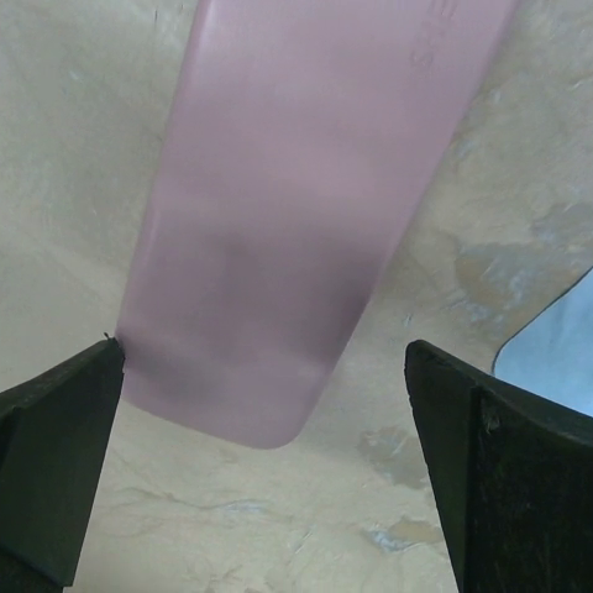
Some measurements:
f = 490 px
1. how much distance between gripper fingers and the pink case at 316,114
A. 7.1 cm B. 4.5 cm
A
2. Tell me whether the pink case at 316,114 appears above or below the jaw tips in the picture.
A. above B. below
A
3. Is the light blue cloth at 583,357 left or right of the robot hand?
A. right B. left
A
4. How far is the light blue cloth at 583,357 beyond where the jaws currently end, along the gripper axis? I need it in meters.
0.010 m
